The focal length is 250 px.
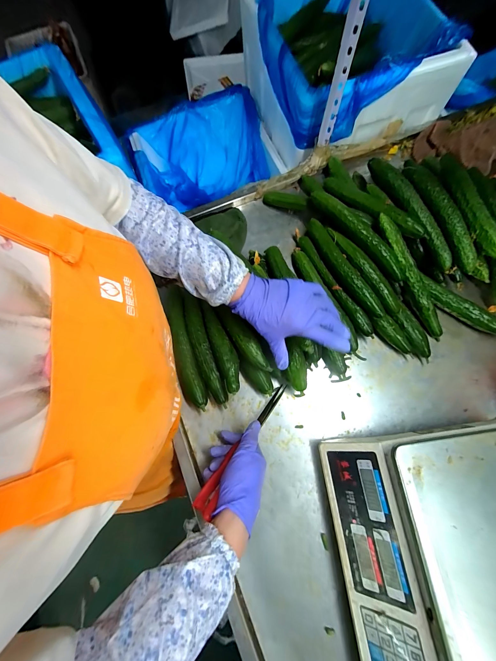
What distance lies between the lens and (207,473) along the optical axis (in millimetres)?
384

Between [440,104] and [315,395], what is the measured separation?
0.753 m

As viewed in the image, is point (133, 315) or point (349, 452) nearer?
point (133, 315)

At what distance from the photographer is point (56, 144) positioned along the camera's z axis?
228 millimetres

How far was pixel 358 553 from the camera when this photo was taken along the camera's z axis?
0.363m

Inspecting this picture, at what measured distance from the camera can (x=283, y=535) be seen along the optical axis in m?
0.413

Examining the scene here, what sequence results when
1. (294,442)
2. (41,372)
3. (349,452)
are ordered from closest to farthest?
(41,372) → (349,452) → (294,442)

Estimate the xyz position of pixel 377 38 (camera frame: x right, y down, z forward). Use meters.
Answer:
(0.362, -0.819, 0.713)

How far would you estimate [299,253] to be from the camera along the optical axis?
53.1 centimetres

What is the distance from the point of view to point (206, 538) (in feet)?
0.933

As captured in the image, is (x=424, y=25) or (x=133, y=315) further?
(x=424, y=25)

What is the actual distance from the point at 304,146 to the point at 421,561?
2.535ft

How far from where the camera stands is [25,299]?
162 millimetres

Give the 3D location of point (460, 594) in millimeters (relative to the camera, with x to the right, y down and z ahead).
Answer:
(238, 296, 285)

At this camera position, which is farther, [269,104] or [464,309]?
[269,104]

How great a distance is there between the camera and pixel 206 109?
0.804 meters

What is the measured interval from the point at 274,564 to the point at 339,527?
0.396 ft

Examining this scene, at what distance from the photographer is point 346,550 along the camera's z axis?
0.376m

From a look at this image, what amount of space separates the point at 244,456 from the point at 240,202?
1.729 feet

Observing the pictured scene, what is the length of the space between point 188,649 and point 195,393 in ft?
0.902

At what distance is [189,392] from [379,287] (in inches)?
15.37

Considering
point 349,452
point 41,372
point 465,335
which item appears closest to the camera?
point 41,372

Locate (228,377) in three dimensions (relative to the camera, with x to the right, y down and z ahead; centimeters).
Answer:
(-3.2, 7.8, 41.9)
